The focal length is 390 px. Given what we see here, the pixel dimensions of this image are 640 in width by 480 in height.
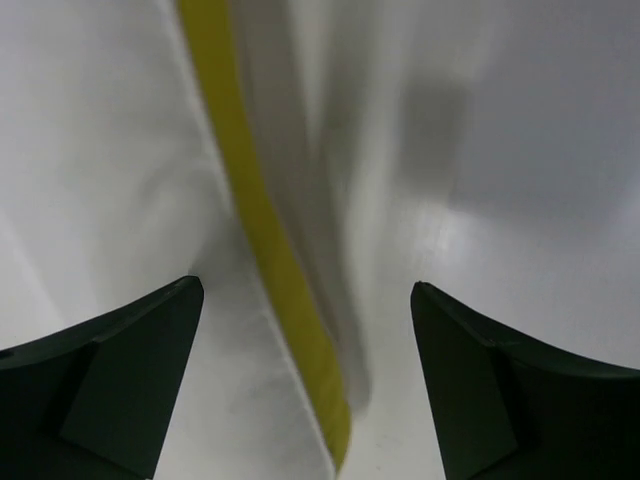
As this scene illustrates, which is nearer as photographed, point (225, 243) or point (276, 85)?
point (225, 243)

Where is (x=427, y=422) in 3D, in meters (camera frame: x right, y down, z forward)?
(0.067, 0.112, 0.244)

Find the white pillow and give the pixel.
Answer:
(100,150)

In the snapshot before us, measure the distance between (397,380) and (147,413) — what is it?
0.166 m

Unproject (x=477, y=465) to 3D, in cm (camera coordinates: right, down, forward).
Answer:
(3.6, 5.0, 8.8)

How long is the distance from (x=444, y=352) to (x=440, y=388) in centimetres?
1.3

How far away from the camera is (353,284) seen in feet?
0.722

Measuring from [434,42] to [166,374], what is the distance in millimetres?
155

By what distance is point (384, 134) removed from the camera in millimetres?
177

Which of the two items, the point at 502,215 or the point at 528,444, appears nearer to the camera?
the point at 528,444

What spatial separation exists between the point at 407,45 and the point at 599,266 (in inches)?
4.84

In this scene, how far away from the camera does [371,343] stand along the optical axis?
234 mm

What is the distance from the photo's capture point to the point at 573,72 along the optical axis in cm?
14.0

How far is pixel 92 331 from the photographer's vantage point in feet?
0.300

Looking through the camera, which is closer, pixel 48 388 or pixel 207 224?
pixel 48 388

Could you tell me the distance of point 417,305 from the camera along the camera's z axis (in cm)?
14.1

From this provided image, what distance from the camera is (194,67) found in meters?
0.131

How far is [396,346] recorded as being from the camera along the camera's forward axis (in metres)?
0.227
